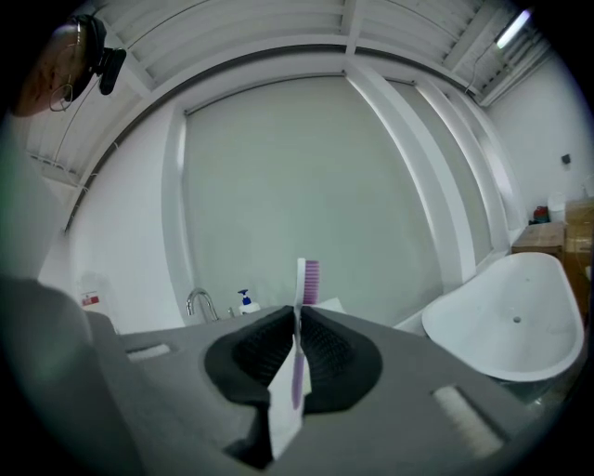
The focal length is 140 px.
<question>If you measured from the camera, would the surface at x=197, y=258 or the toothbrush located at x=304, y=288 be closer?</question>
<answer>The nearer one is the toothbrush located at x=304, y=288.</answer>
<question>Where along the depth axis is the surface at x=382, y=251, counting from the camera?</question>
<answer>The surface at x=382, y=251 sits about 28.3 in away.</answer>
<question>How far off is the surface at x=253, y=297 from whoever took this picture?</question>
<answer>It's roughly 27.2 in from the lens.</answer>
<question>Check whether the distance from the camera to the surface at x=316, y=158 exceeds 20 in. True or false?</question>
<answer>True.</answer>
